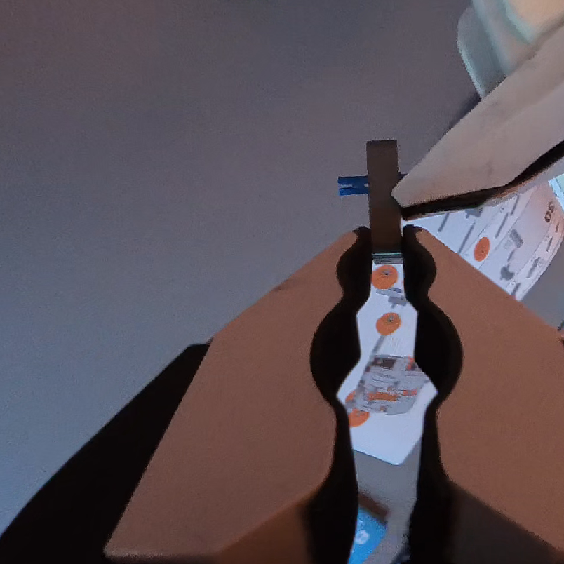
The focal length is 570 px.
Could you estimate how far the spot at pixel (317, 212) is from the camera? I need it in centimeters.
22.8 cm
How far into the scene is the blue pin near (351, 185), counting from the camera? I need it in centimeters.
14.7 cm
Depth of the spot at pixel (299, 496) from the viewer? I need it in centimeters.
7.1 cm
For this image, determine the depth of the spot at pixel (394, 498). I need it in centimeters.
34.4 cm
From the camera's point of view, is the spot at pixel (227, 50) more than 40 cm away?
no
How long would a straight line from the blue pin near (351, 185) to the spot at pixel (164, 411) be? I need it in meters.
0.082 m
